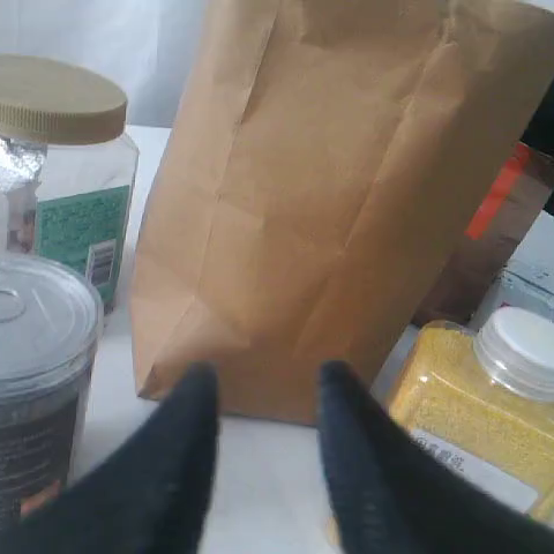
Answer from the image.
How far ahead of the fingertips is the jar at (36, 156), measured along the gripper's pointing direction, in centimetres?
~21.7 cm
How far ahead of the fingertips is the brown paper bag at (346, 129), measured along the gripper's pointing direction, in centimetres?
~16.8 cm
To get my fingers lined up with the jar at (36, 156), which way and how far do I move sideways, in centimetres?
left by 12.6 cm
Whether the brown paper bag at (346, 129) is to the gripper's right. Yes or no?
yes
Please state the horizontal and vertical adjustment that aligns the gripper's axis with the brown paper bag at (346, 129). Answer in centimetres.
right by 3.9 cm / up by 3.2 cm
